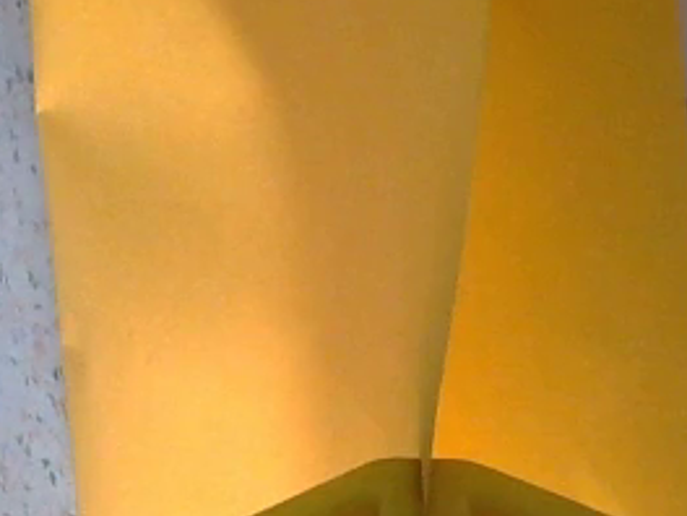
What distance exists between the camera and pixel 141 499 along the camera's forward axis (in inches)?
6.29

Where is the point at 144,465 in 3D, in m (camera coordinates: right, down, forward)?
(-0.029, 0.030, 0.156)

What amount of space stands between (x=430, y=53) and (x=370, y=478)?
1.66 inches

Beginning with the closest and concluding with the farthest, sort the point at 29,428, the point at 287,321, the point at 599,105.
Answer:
the point at 599,105 < the point at 287,321 < the point at 29,428

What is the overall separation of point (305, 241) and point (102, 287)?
0.143 feet

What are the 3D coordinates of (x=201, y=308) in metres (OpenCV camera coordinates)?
(-0.018, 0.006, 0.137)

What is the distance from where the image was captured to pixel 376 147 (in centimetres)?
11.1

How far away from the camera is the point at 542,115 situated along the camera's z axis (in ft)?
0.32

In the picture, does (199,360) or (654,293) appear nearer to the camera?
(654,293)

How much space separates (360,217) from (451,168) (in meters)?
0.01

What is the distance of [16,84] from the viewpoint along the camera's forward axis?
0.615ft

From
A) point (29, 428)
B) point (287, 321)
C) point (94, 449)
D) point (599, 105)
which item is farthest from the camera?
point (29, 428)

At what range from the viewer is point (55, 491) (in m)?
0.20

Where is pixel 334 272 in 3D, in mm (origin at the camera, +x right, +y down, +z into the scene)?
(-1, 1, 119)

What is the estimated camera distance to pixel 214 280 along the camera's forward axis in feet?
0.44

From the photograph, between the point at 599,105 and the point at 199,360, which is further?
the point at 199,360

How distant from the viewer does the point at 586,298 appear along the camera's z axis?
9.8 centimetres

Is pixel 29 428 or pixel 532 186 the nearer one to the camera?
pixel 532 186

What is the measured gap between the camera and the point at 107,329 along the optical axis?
15.4 centimetres

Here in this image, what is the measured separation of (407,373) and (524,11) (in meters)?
0.04

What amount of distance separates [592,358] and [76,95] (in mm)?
84

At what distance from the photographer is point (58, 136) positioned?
5.96 inches
